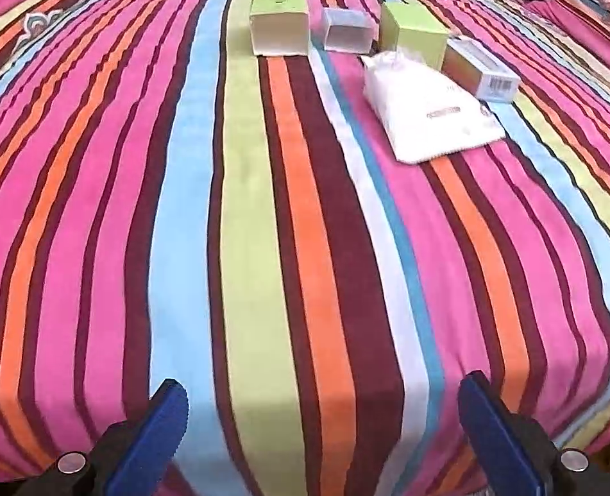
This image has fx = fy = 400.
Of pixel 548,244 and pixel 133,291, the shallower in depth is pixel 133,291.
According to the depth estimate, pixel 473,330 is 182 mm from the camera.
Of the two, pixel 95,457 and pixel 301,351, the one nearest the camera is pixel 95,457.
